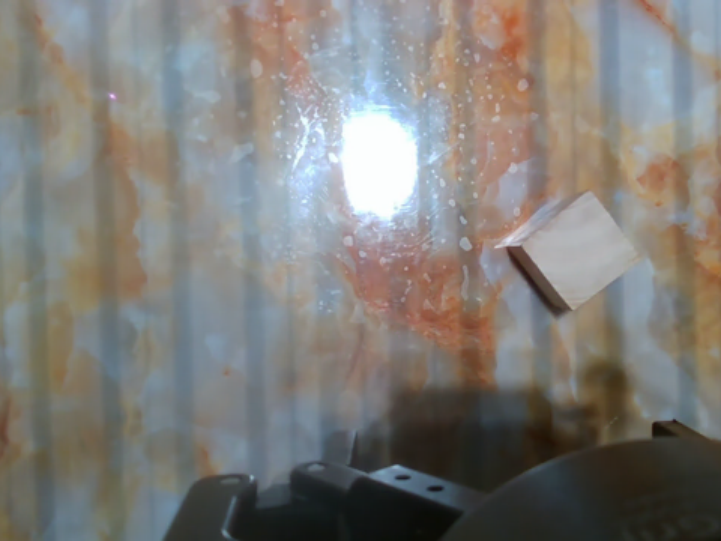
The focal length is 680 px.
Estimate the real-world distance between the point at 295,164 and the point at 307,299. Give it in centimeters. I get 8.5 centimeters.
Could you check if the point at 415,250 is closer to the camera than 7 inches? No.
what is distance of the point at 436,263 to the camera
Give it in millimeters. 427 millimeters, roughly.
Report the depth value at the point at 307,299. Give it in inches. Roughly 17.0 inches from the viewpoint.
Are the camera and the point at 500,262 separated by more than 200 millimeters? Yes.
